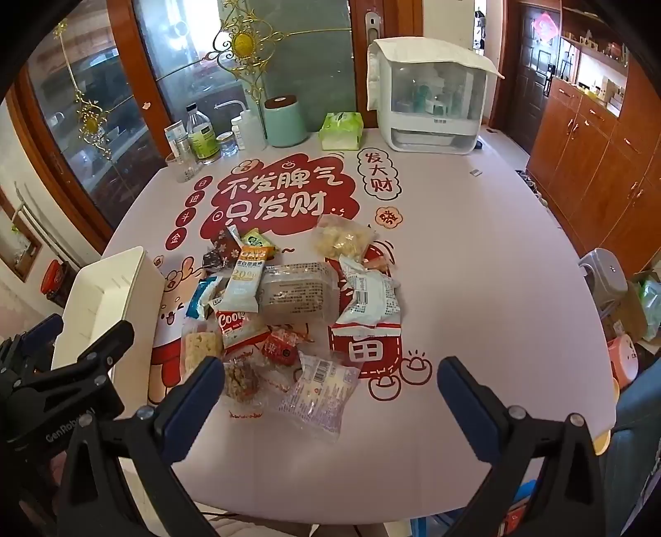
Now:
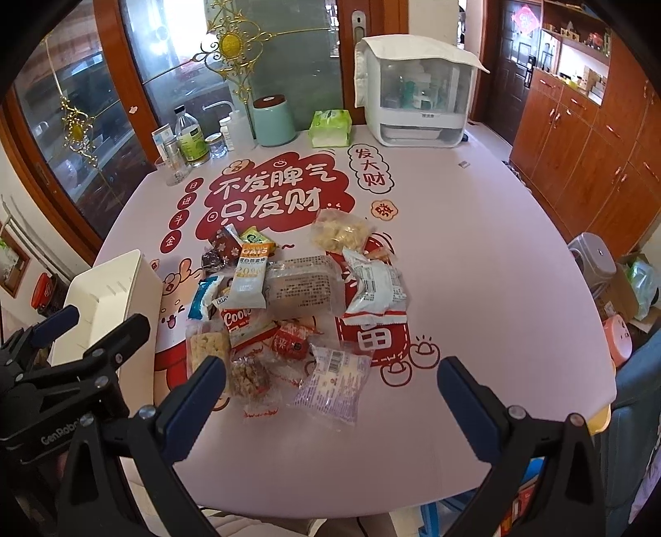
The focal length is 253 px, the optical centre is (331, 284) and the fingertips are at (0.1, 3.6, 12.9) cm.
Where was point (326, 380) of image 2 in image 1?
[310, 390]
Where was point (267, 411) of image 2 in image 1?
[253, 414]
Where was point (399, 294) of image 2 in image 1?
[393, 307]
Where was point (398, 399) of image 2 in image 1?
[386, 413]
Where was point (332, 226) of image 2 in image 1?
[332, 233]
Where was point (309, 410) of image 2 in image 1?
[292, 417]
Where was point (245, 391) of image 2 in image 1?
[232, 393]
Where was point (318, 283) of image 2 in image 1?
[311, 290]
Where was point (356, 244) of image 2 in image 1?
[355, 252]
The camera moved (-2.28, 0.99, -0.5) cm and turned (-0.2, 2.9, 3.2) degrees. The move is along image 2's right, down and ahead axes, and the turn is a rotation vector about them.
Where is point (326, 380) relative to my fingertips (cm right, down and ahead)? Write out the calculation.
In image 1: (310, 390)
Lens distortion: small
Without the rotation = (310, 390) rotated by (0.2, -2.9, -3.2) degrees = (303, 391)
Shift in x = 303 − 326 = -23 px
Pixels from centre = 303 − 331 = -28 px
Depth = (focal length × move right − pixels from centre × move ahead) / shift = (253 × (-2.28) − (-28) × (-0.5)) / (-23) = (-576.84 − 14) / (-23) = -590.84 / (-23) = 25.7 cm
Right of the camera ≈ -0.5 cm
Down from the camera ≈ 10.3 cm
From the fingertips = (right, down, depth) − fingertips = (-0.5, 10.3, 25.7) − (0.1, 3.6, 12.9) = (-0.6, 6.7, 12.8) cm
Between the fingers? no
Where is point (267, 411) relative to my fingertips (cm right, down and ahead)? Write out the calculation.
In image 1: (253, 414)
Lens distortion: too large to triangulate
Depth ≈ 26.0 cm
Right of the camera ≈ -7.4 cm
Down from the camera ≈ 14.8 cm
From the fingertips = (right, down, depth) − fingertips = (-7.4, 14.8, 26.0) − (0.1, 3.6, 12.9) = (-7.5, 11.2, 13.1) cm
Between the fingers? no
